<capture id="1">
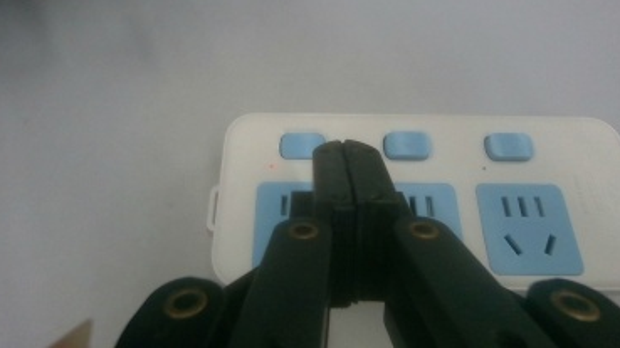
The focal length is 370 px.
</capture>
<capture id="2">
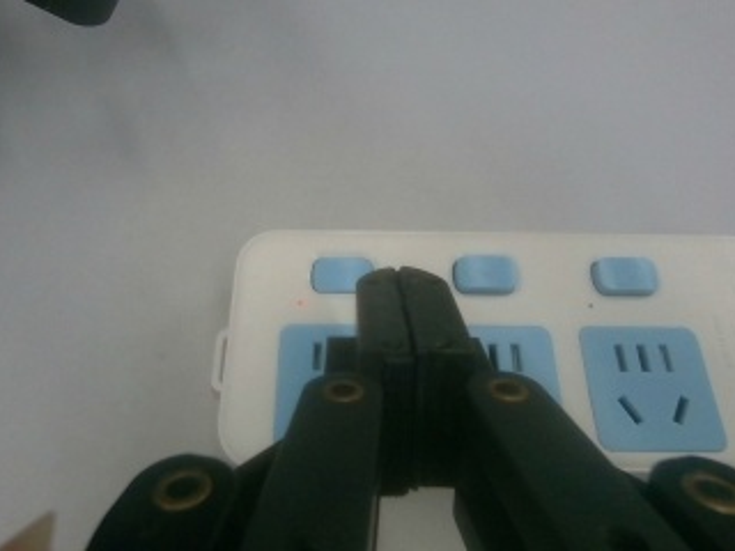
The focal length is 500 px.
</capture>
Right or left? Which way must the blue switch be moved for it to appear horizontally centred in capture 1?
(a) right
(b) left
(b) left
